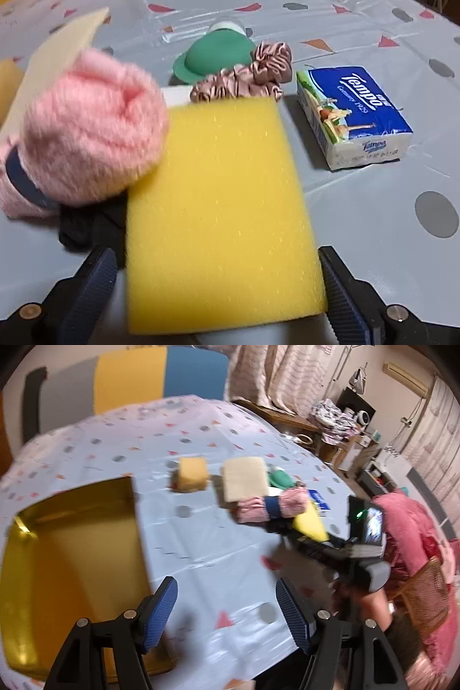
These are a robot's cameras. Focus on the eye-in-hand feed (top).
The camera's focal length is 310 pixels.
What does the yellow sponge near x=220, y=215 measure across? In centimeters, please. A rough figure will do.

The yellow sponge near x=220, y=215 measures 7 cm across.

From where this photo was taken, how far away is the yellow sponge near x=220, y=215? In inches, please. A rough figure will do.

In camera coordinates, the yellow sponge near x=220, y=215 has a depth of 4 in.

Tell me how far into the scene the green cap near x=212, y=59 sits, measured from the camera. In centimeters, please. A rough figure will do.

Measured from the camera, the green cap near x=212, y=59 is 21 cm away.

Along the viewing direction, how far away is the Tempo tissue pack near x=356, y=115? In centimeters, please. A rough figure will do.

The Tempo tissue pack near x=356, y=115 has a depth from the camera of 16 cm.

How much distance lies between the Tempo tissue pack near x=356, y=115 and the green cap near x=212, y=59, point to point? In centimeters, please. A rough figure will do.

distance from the Tempo tissue pack near x=356, y=115 to the green cap near x=212, y=59 is roughly 11 cm

